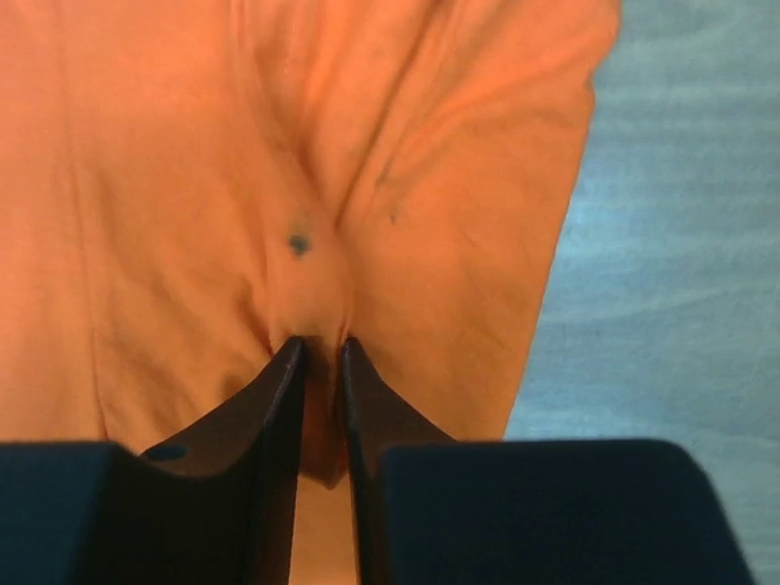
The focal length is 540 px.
Query: Could you estimate how far the orange fabric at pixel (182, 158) is from the fingertips of the gripper? Roughly is fine.
Result: 65 millimeters
